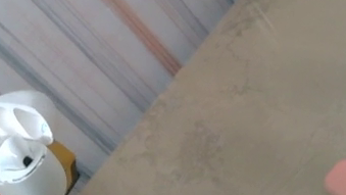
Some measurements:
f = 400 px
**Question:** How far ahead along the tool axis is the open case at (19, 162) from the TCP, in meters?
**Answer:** 0.053 m

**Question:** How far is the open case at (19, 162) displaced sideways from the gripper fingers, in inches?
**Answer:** left by 2.0 in

